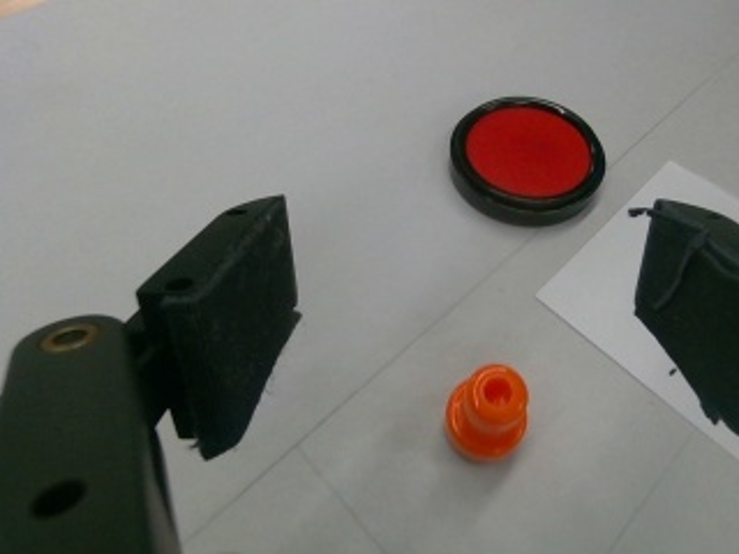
The red disc is roughly 5.4 cm across.
Looking through the camera, the red disc is about 22.2 cm away.
The estimated distance from the orange bead at <490, 398> to the red disc at <527, 148> is 12.3 cm.
